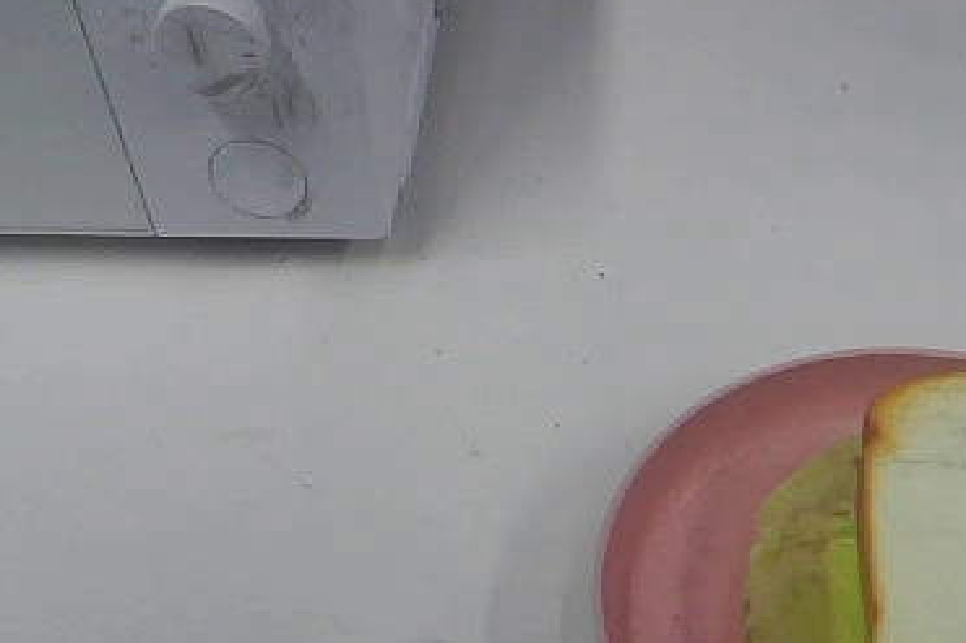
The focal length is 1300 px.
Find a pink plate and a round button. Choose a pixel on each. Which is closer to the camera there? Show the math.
Pink plate: pixel (680, 529), depth ≈ 43.7 cm
Round button: pixel (256, 178), depth ≈ 49.3 cm
Depths: 43.7 < 49.3
Closer to the camera: pink plate
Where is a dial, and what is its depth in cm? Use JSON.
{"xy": [212, 29], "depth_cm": 42.6}
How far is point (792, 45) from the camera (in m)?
0.642
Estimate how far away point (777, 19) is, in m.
0.657
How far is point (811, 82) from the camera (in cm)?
62.3
